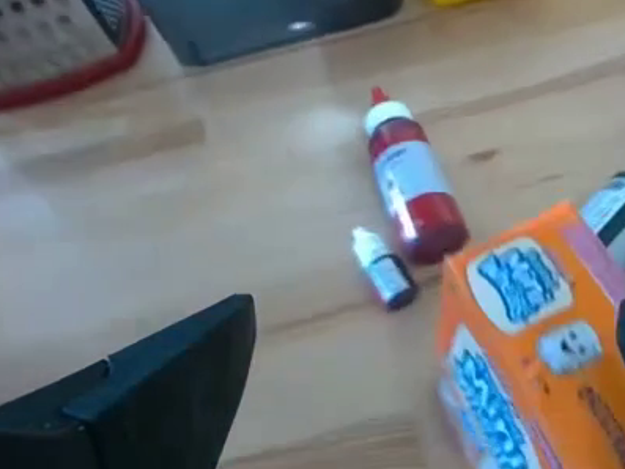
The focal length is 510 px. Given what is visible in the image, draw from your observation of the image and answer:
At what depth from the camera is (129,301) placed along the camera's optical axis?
0.957 ft

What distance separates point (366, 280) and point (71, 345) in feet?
0.511

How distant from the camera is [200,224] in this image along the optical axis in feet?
1.019

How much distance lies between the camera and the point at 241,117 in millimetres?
352

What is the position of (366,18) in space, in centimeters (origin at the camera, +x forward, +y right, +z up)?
(37.5, 4.0, 16.1)

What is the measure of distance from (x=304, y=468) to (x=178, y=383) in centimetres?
16.9

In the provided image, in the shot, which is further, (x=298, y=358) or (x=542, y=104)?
(x=542, y=104)

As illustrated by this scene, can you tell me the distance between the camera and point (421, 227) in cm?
24.4

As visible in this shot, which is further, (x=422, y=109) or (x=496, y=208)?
(x=422, y=109)

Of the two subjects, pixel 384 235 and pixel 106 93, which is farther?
pixel 106 93

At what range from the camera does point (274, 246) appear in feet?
0.959

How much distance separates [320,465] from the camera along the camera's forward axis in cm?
22.7

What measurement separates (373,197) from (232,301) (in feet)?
0.659

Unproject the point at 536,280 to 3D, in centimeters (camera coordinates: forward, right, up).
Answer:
(12.3, 5.7, -1.2)

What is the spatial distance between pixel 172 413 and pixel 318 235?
21.4 centimetres

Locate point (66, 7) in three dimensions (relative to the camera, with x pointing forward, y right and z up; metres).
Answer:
(0.356, -0.158, 0.149)

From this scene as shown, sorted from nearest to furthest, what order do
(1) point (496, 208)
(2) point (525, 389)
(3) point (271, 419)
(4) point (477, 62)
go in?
(2) point (525, 389) → (3) point (271, 419) → (1) point (496, 208) → (4) point (477, 62)

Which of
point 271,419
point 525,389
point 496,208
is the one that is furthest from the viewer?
point 496,208

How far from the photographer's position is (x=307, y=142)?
1.077 feet

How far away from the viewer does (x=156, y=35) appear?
1.363 feet

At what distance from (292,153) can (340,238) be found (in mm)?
72

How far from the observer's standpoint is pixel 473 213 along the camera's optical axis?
0.278m

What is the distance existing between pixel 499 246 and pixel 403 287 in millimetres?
115
